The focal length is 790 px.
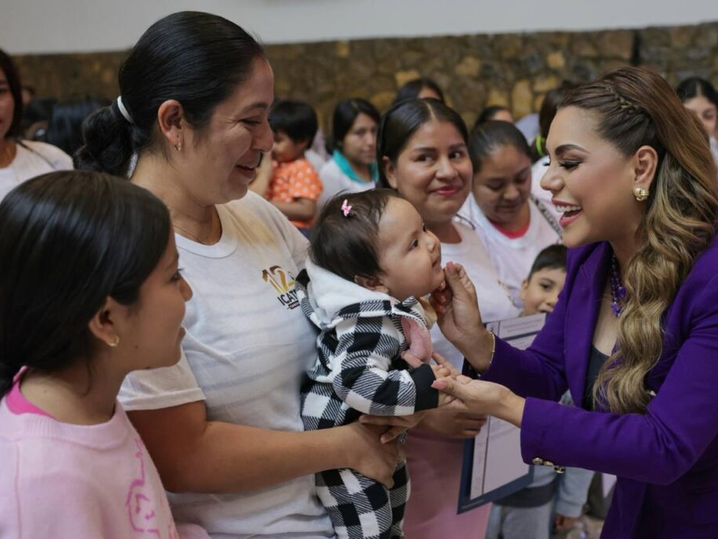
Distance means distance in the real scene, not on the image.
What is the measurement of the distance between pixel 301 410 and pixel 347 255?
1.10ft

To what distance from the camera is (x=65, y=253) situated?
1.05 metres

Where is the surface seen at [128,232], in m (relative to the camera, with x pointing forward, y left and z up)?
(1.08, 0.32, 0.05)

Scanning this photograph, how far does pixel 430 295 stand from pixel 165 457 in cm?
80

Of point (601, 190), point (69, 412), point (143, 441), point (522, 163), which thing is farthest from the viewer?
point (522, 163)

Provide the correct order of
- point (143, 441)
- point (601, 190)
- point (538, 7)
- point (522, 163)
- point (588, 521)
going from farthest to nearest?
point (538, 7)
point (588, 521)
point (522, 163)
point (601, 190)
point (143, 441)

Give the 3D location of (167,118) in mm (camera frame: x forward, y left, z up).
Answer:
(1401, 343, 270)

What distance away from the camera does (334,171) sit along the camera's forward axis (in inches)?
199

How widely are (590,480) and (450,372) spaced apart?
1.58 m

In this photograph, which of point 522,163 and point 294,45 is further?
point 294,45

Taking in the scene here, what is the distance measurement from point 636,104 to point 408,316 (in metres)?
0.61

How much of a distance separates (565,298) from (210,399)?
90 cm

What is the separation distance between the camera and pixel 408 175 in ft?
7.29

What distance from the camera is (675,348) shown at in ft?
4.87

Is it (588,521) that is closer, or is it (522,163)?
(522,163)

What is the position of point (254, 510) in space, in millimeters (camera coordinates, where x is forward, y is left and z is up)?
(1439, 191, -441)

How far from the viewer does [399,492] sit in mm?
1657

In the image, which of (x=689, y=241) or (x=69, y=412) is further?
(x=689, y=241)

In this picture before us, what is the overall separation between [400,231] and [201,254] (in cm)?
46

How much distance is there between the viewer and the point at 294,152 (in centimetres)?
468

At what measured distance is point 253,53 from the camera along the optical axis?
1.44m

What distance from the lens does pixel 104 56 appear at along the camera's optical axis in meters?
8.04

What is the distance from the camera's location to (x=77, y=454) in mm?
1048
